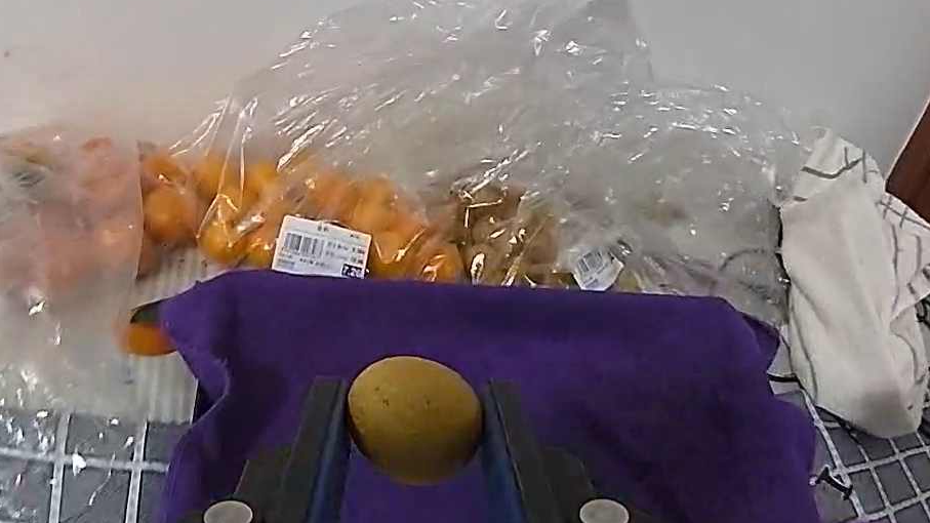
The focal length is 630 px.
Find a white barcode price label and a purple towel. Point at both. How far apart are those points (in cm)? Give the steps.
White barcode price label: pixel (306, 248), depth ≈ 38.3 cm
Purple towel: pixel (658, 392), depth ≈ 36.7 cm
Offset in the image plane ≈ 23.7 cm
Depth offset = 38.3 - 36.7 = 1.6 cm
Straight-line distance = sqrt(offset in the image plane^2 + depth offset^2) = sqrt(23.7^2 + 1.6^2) = 23.8 cm
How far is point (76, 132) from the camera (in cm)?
37.9
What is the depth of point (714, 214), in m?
0.461
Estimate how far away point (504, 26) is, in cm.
40.2
